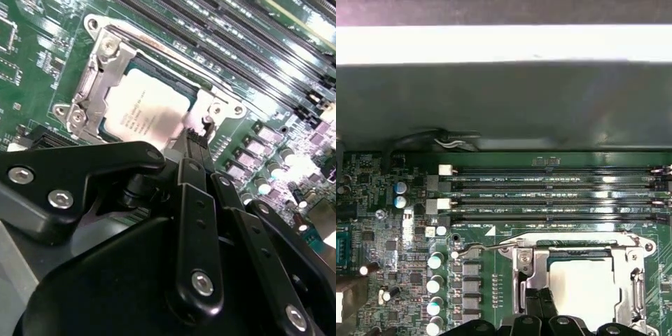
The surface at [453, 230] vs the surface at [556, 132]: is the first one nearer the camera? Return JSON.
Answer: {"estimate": false}
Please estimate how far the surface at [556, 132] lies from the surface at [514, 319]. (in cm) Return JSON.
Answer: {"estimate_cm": 8.6}
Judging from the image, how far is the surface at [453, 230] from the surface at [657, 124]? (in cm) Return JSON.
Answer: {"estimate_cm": 13.2}
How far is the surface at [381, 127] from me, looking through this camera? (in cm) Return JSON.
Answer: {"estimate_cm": 12.4}
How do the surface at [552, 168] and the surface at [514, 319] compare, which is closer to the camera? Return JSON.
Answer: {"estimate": "surface at [514, 319]"}
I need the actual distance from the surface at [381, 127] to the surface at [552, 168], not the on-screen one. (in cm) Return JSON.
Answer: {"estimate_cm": 10.7}
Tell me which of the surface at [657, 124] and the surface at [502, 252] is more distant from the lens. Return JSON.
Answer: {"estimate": "surface at [502, 252]"}
